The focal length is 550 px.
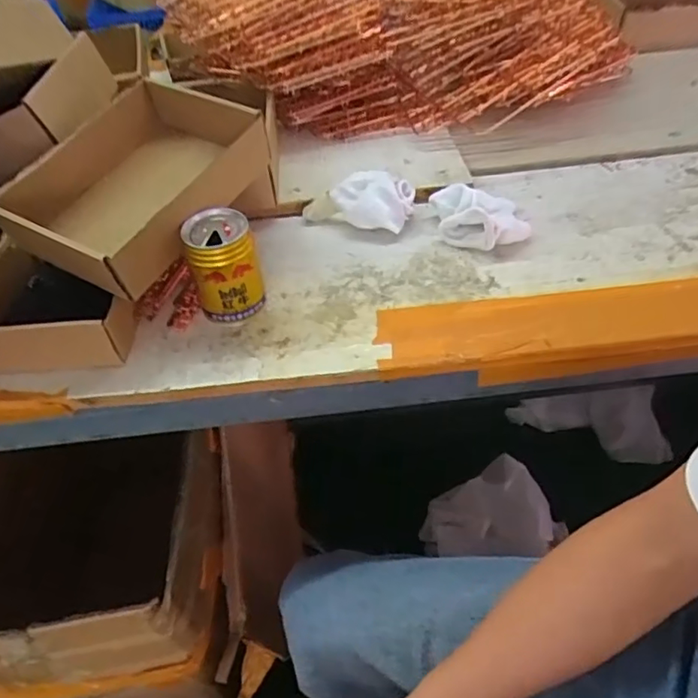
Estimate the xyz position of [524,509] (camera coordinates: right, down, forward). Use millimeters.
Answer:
(309, 282, 973)

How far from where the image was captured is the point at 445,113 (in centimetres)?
68.1

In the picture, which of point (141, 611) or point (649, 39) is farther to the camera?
point (649, 39)

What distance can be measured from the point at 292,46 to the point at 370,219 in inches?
9.00

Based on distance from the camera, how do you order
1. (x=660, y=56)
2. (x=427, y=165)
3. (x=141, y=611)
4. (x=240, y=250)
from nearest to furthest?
(x=240, y=250) < (x=141, y=611) < (x=427, y=165) < (x=660, y=56)

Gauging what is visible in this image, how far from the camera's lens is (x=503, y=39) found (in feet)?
2.230

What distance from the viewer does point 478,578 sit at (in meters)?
0.483

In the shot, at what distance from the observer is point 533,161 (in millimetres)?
672

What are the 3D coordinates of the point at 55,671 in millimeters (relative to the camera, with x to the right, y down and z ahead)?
(-329, 362, 613)

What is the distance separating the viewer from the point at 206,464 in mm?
748

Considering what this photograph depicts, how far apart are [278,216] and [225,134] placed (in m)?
0.103

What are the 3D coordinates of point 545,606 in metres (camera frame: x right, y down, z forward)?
(0.139, 0.182, 0.390)

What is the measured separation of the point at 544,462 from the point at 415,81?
758 mm

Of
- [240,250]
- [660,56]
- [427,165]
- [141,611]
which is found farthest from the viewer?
[660,56]

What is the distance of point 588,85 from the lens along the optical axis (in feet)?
2.471

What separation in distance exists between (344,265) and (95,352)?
0.254m

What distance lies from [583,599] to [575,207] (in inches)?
16.33

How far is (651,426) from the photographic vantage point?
1.109 m

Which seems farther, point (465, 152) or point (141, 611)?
point (465, 152)

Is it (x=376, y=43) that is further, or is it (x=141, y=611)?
(x=376, y=43)

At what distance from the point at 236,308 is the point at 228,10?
1.140 feet

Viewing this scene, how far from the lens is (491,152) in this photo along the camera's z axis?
67.9cm

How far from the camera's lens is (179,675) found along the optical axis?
0.660 m
